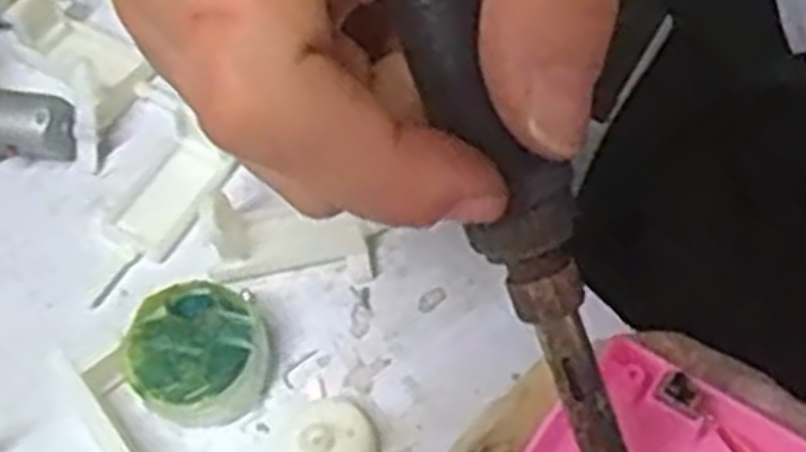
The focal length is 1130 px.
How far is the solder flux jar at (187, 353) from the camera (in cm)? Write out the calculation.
Endpoints: (119, 355), (273, 355)
Physical span ≈ 3.8 cm
Apparent span = 273 − 119 = 154 px
Depth = focal length × physical span / apparent span = 1130 × 3.8 / 154 = 27.9 cm
